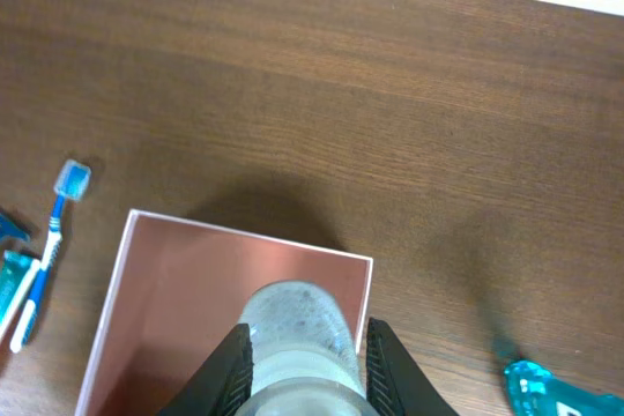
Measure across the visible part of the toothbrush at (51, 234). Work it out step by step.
Actual span ≈ 18.4 cm
Edges: (10, 344), (79, 163)
Span in the image = √((79 − 10)² + (344 − 163)²) = 194 px
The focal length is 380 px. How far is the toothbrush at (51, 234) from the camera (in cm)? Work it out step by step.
Depth = focal length × actual span / span in the image = 380 × 18.4 / 194 = 36.0 cm
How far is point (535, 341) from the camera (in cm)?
36.4
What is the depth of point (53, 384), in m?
0.357
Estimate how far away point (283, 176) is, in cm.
39.0
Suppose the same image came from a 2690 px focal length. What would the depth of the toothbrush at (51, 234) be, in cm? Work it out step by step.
Depth = focal length × actual span / span in the image = 2690 × 18.4 / 194 = 255.1 cm
